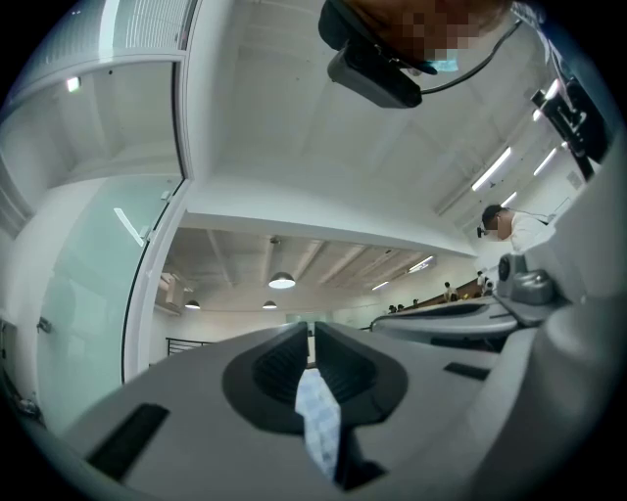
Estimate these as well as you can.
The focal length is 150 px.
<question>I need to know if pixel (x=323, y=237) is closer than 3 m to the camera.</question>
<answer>yes</answer>
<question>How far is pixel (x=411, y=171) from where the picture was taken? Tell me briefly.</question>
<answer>In this image, the depth of pixel (x=411, y=171) is roughly 2.53 m.</answer>
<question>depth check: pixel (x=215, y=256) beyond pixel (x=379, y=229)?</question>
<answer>yes</answer>
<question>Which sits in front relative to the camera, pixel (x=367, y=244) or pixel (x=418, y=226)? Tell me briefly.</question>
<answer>Between pixel (x=367, y=244) and pixel (x=418, y=226), the one more in the foreground is pixel (x=367, y=244).</answer>
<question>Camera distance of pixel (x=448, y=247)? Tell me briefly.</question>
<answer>The range from the camera to pixel (x=448, y=247) is 2.59 m.</answer>
